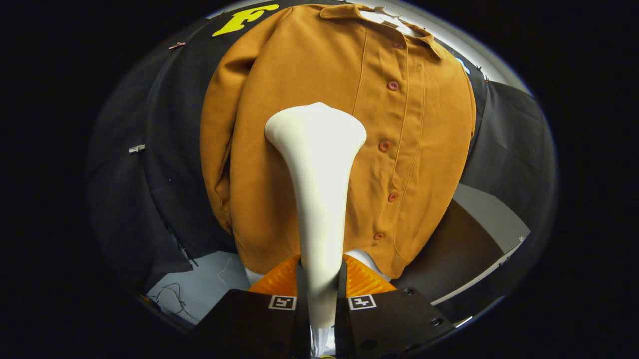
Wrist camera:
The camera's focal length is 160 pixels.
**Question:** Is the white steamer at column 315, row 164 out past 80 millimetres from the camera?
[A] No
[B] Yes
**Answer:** B

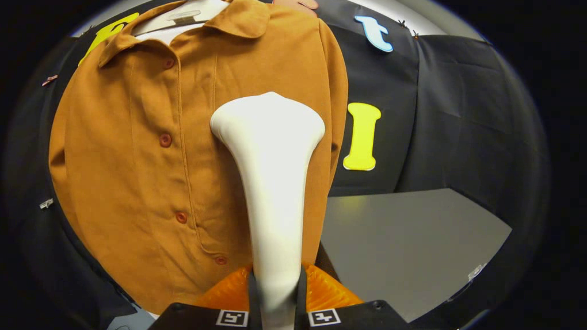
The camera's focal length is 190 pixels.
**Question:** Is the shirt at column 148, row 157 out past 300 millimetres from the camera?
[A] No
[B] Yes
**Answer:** A

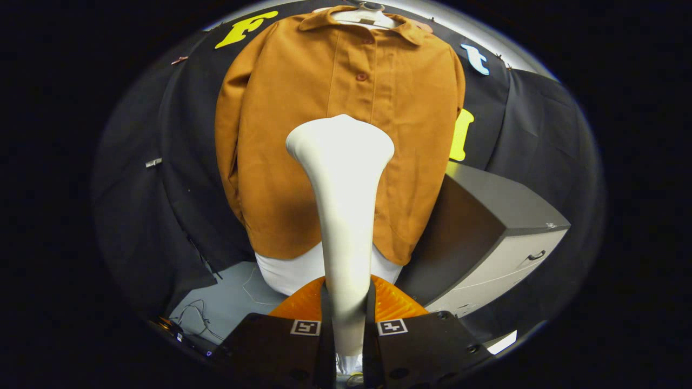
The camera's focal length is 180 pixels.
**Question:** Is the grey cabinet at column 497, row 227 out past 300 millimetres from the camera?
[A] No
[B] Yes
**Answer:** A

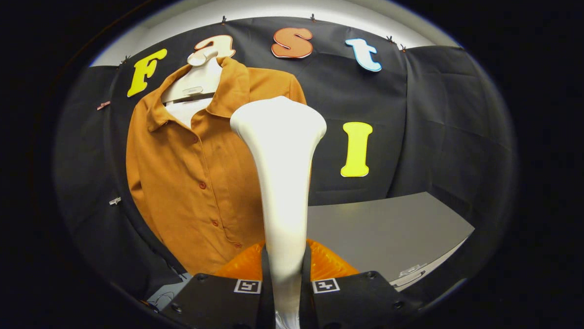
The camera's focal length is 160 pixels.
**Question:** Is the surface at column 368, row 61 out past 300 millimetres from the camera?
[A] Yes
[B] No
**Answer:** A

